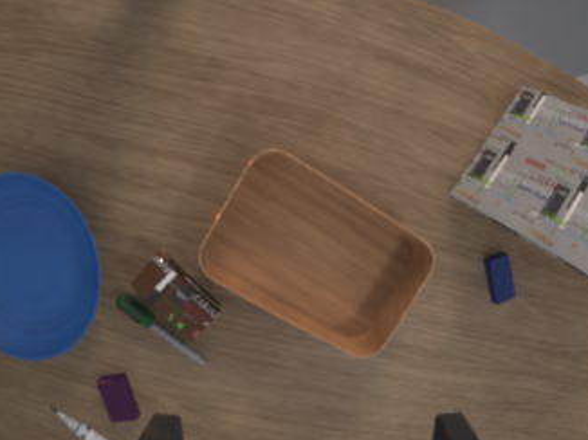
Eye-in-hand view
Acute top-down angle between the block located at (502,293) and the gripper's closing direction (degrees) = 72
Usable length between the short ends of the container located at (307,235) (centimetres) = 18
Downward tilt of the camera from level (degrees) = 82
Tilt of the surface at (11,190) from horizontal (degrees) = 43
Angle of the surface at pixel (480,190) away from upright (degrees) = 38
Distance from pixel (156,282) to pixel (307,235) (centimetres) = 15
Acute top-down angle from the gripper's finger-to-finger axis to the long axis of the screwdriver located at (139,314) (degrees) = 40
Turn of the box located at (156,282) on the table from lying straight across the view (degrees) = 46
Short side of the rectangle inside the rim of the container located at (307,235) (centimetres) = 12
